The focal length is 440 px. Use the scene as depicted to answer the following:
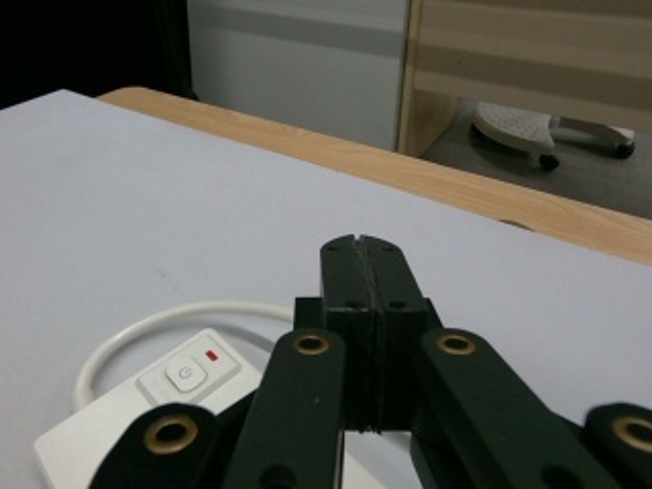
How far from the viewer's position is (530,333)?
0.245 m

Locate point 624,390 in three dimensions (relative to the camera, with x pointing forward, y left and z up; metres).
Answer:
(0.216, -0.145, -0.071)

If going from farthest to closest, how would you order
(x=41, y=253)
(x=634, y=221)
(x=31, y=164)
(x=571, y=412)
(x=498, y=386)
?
(x=31, y=164), (x=634, y=221), (x=41, y=253), (x=571, y=412), (x=498, y=386)

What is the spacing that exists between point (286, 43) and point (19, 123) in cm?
118.2

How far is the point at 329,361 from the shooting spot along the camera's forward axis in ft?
0.222

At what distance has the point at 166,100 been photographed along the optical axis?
0.568m

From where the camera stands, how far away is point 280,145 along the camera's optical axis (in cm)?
46.4

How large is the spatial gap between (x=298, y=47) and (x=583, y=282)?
4.639ft

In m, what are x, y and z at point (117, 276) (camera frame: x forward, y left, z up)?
(0.281, 0.134, -0.020)

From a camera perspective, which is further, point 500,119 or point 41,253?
point 500,119

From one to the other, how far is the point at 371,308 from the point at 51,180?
0.391 m

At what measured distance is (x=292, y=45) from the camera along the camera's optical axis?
4.894 feet

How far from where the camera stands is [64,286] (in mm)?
273

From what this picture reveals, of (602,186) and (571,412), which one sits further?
(602,186)

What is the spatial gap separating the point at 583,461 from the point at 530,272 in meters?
0.256

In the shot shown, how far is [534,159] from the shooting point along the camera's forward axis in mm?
1667

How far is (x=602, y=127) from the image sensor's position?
5.646 feet

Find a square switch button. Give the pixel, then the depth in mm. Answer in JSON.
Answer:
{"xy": [182, 373], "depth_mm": 192}
